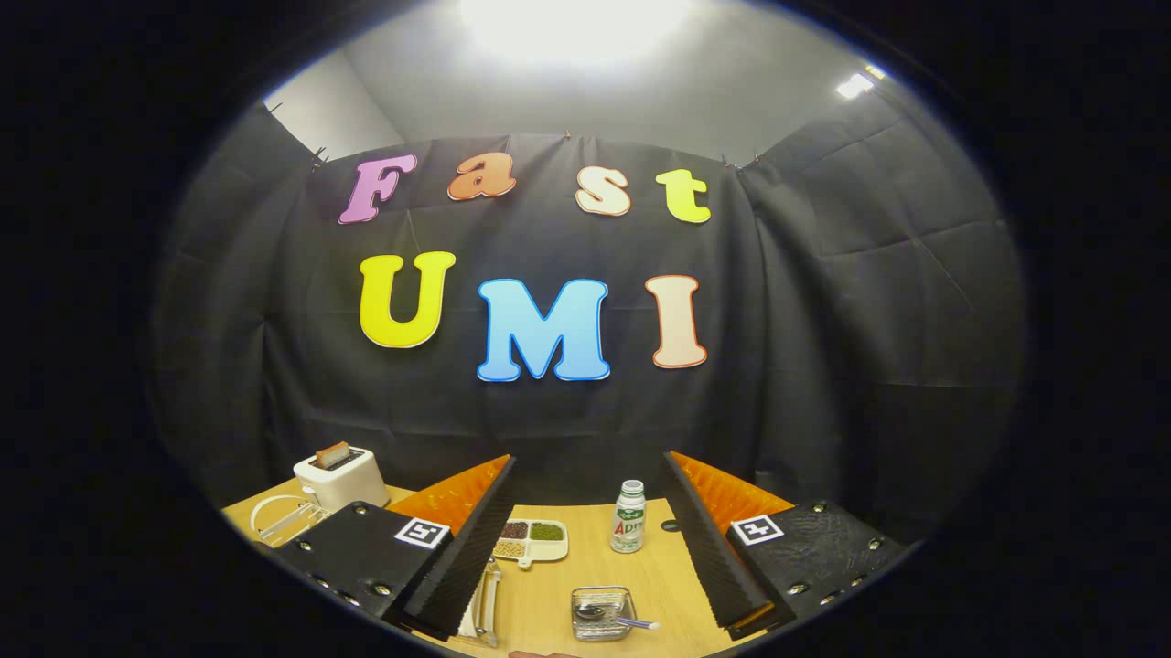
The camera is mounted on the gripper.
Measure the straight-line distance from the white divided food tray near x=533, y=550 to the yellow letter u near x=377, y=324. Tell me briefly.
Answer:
It comes to 76 centimetres.
